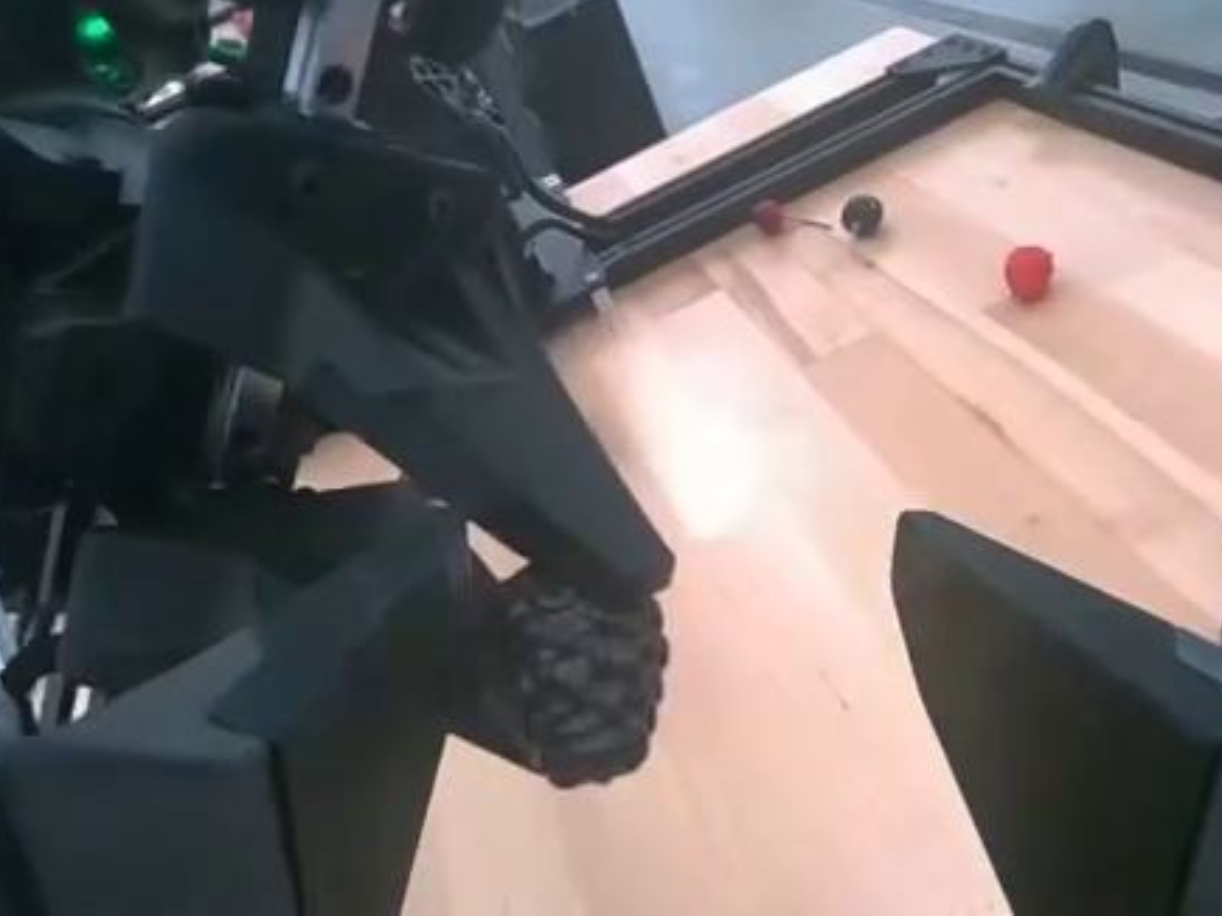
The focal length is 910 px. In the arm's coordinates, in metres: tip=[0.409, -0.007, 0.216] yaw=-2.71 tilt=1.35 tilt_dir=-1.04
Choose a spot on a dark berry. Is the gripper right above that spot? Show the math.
Dark berry: at (557, 658)
Going straight down, the gripper lands: below the picture
Offset right in the picture ≈ -0.021 m
Offset up in the picture ≈ -0.003 m
Picture right, in the arm's axes = (cos(yaw), sin(yaw)) = (cos(-2.71), sin(-2.71)) = (-0.908, -0.418)
Picture up, in the arm's axes = (-sin(yaw), cos(yaw)) = (0.418, -0.908)
Move = offset right × picture right + offset up × picture up = -0.021 × (-0.908, -0.418) + (-0.003) × (0.418, -0.908) = (0.018, 0.012) m
New position = tip + move = (0.409, -0.007) + (0.018, 0.012) = (0.427, 0.005) m
Distance to move = √(0.018² + 0.012²) = 0.022 m
Lined up (within 0.02 m)? 0.022 ≥ 0.02, so no
